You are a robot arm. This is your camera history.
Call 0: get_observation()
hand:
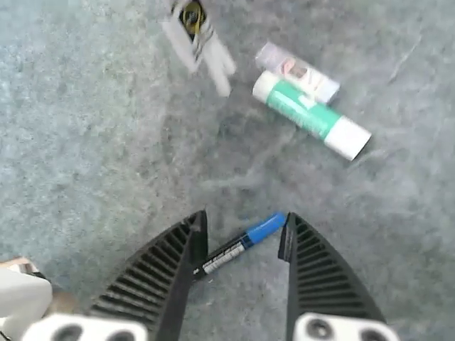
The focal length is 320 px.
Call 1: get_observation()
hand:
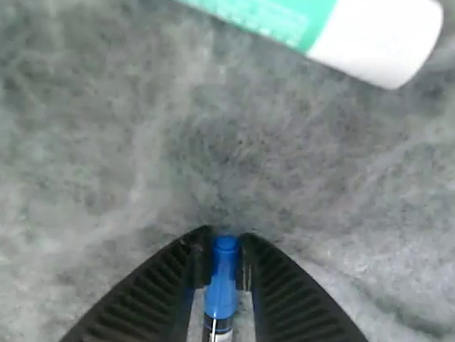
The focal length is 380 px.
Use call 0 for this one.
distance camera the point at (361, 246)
197 millimeters
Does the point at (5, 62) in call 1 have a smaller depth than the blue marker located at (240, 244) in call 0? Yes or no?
Yes
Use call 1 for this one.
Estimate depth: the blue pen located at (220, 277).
119 millimeters
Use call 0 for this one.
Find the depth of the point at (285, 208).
210 millimeters
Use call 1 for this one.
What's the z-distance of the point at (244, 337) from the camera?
130 millimeters
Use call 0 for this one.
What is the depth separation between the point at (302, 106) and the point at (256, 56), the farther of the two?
32 millimeters
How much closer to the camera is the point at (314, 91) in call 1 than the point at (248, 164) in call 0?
124 millimeters
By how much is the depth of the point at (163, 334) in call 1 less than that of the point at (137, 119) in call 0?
158 millimeters
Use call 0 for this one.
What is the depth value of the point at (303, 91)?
213 millimeters
